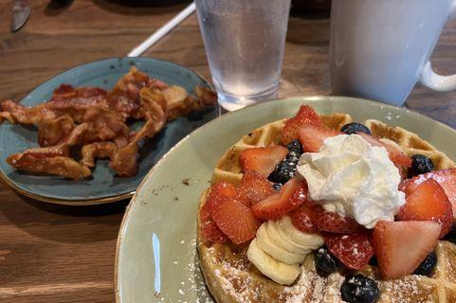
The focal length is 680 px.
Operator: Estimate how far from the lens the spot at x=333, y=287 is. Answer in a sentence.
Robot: By my estimate, the spot at x=333, y=287 is 40.1 centimetres from the camera.
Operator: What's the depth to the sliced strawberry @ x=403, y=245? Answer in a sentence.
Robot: The camera's distance to the sliced strawberry @ x=403, y=245 comes out to 38.8 centimetres.
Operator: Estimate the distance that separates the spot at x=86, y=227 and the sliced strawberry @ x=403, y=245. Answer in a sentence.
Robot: The sliced strawberry @ x=403, y=245 lies at a distance from the spot at x=86, y=227 of about 24.1 centimetres.
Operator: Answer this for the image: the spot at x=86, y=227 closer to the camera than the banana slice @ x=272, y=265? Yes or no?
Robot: No
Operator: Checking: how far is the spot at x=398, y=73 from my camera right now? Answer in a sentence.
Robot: The spot at x=398, y=73 has a depth from the camera of 54.0 centimetres.
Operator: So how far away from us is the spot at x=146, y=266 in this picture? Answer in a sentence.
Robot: Relative to the camera, the spot at x=146, y=266 sits at a depth of 43.5 centimetres.
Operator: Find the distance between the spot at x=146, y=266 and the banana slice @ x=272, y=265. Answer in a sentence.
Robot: As the crow flies, the spot at x=146, y=266 to the banana slice @ x=272, y=265 is 8.7 centimetres.
